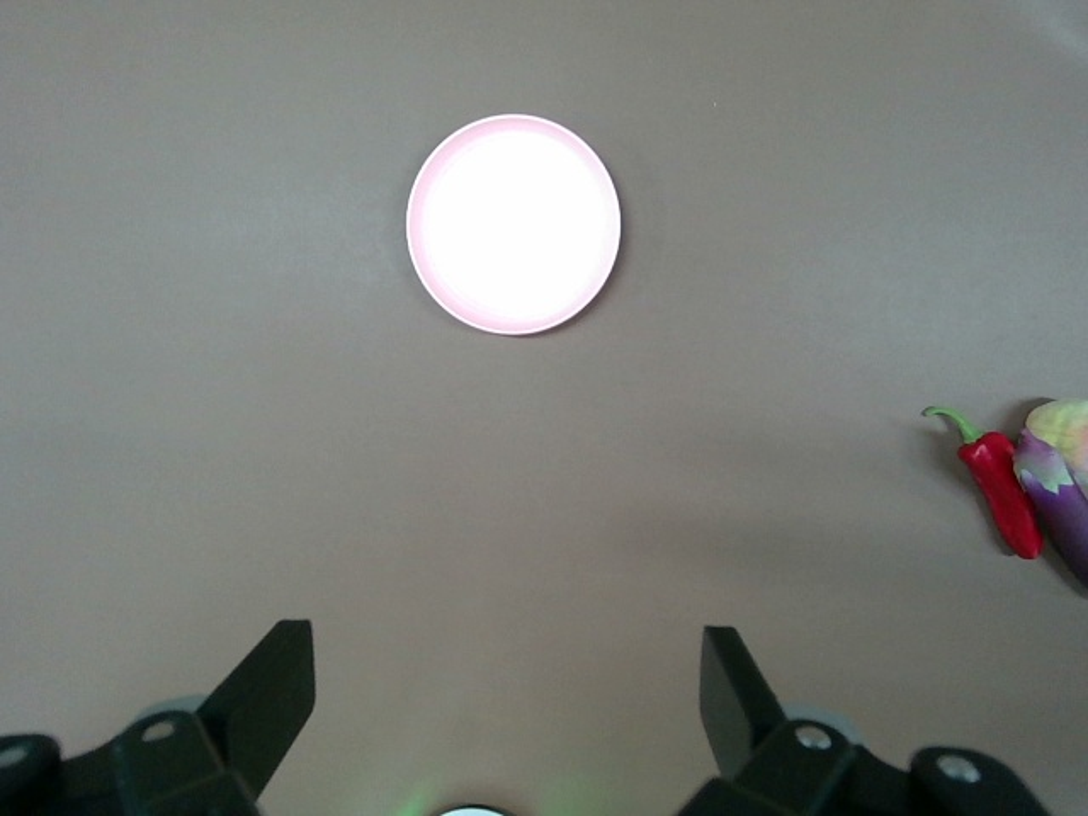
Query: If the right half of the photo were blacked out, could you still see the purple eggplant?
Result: no
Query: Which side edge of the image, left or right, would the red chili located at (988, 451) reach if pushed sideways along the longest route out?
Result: left
